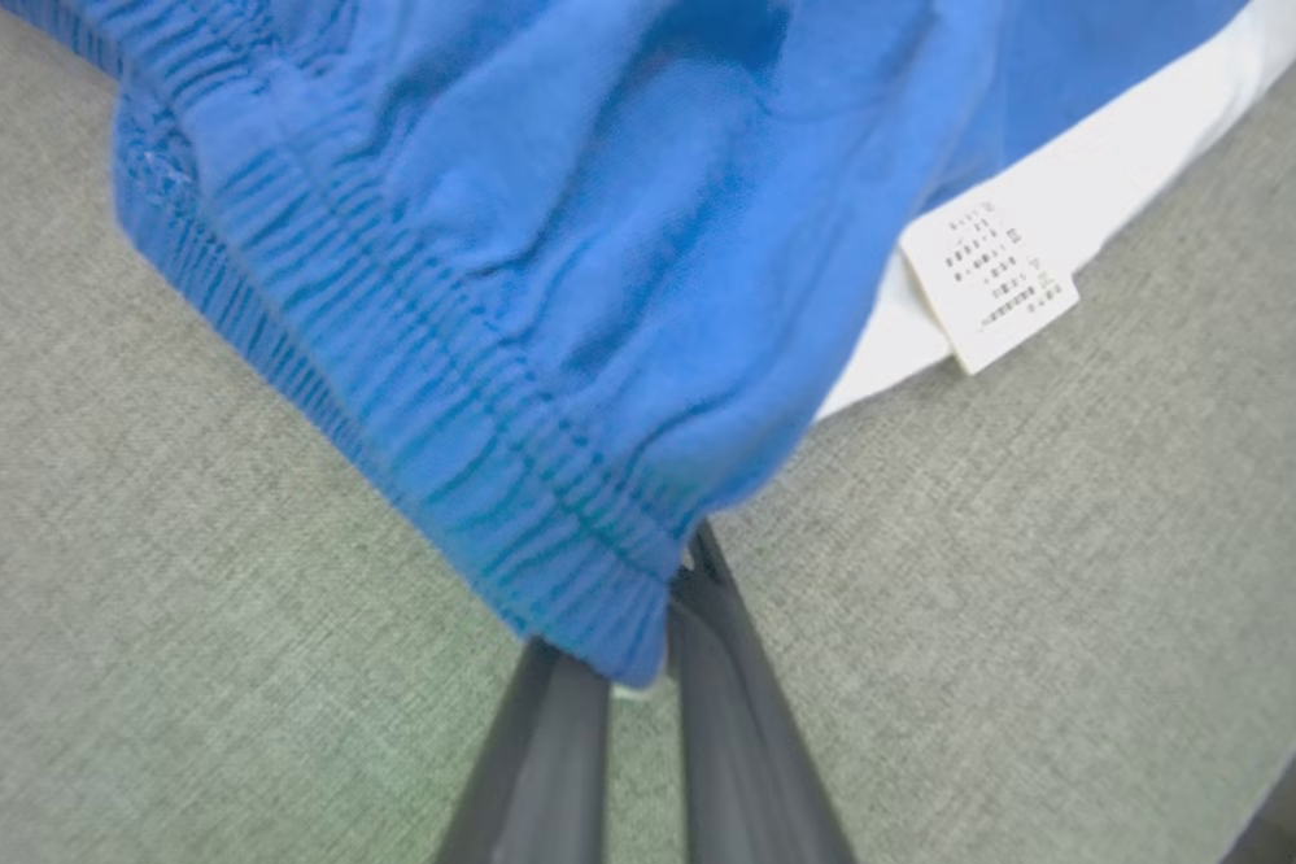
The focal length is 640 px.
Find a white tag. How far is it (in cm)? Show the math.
Position in the image: (993, 278)
Edge pixels: (943, 206), (1030, 336)
Size in pixels = √((1030 − 943)² + (336 − 206)²) = 156 px
Physical size ≈ 2.7 cm
Distance = focal length × physical size / size in pixels = 640 × 2.7 / 156 = 11.1 cm
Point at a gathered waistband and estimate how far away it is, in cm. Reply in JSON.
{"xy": [414, 388], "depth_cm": 8.5}
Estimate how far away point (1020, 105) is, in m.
0.11
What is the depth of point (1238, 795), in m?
0.10
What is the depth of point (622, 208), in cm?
9.9
